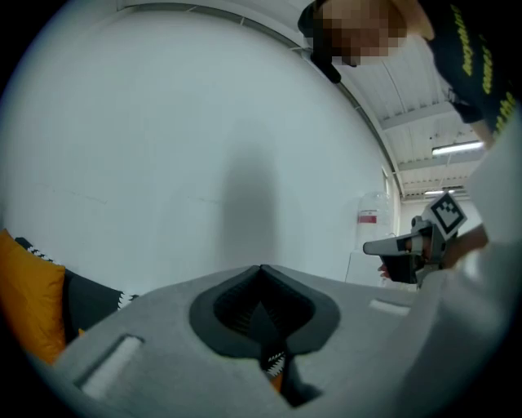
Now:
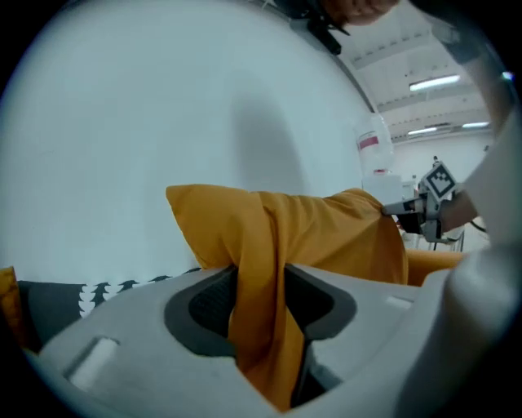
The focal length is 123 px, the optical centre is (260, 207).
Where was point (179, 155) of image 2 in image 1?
[195, 243]
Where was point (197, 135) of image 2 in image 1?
[209, 230]
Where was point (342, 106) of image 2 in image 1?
[353, 178]
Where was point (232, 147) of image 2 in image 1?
[230, 240]
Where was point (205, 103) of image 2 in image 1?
[218, 204]
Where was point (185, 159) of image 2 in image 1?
[198, 246]
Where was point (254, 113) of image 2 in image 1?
[254, 211]
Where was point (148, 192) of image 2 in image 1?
[174, 260]
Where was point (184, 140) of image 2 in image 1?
[200, 233]
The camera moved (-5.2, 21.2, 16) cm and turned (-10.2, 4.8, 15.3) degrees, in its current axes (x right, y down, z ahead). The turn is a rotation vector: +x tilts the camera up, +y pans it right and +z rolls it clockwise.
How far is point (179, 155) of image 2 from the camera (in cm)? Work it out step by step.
Match in image 1: (195, 243)
Lens distortion: too large to triangulate
Estimated depth ~ 20.9 cm
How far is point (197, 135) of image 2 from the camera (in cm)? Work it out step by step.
Match in image 1: (209, 230)
Lens distortion: too large to triangulate
Estimated depth ~ 22.6 cm
